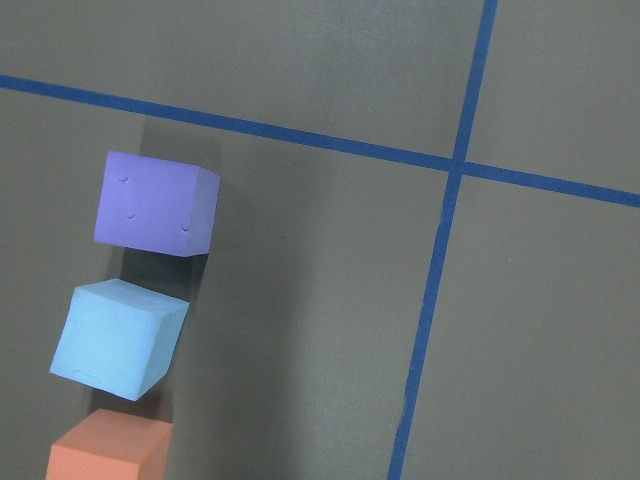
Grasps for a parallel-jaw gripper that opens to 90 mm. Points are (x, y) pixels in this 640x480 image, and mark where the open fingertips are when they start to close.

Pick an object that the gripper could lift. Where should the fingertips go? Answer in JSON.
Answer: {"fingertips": [[145, 146], [191, 263]]}

